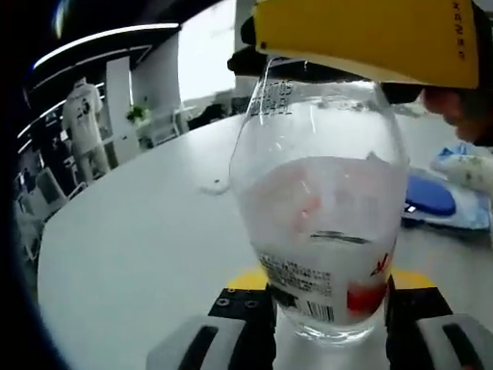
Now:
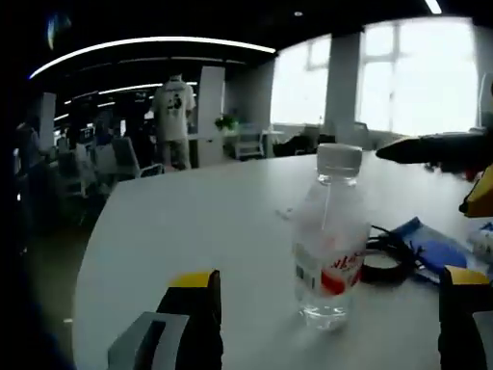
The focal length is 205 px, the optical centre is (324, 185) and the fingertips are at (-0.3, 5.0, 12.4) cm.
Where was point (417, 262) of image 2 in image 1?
[405, 204]
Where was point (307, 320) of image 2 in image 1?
[317, 339]
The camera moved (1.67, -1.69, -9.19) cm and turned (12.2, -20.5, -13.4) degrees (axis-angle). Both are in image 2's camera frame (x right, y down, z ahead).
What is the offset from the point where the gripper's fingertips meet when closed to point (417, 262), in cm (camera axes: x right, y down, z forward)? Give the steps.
In image 1: (405, 204)
Lens distortion: too large to triangulate
Depth ~ 28.1 cm
Right of the camera ~ 14.5 cm
Down from the camera ~ 12.1 cm
Offset = (right, down, depth) - fingertips = (14.5, 12.1, 28.1) - (-0.3, 5.0, 12.4) = (14.8, 7.1, 15.7) cm
Between the fingers? no
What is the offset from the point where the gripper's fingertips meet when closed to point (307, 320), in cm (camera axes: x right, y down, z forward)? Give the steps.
In image 1: (317, 339)
Lens distortion: large, but it mostly cancels out here
Without the rotation = (317, 339) rotated by (-12.2, 20.5, 13.4) degrees = (347, 428)
Parallax in y = 428 - 320 = 108 px
Pixels from centre = 428 - 185 = 243 px
Depth = (focal length * move down - pixels from centre * move ahead) / parallax = (205 * (-1.69) - 243 * (-9.19)) / 108 = (-346.45 - (-2233.17)) / 108 = 1886.72 / 108 = 17.5 cm
Right of the camera ~ -1.7 cm
Down from the camera ~ 13.8 cm
Offset = (right, down, depth) - fingertips = (-1.7, 13.8, 17.5) - (-0.3, 5.0, 12.4) = (-1.4, 8.8, 5.1) cm
Between the fingers? no
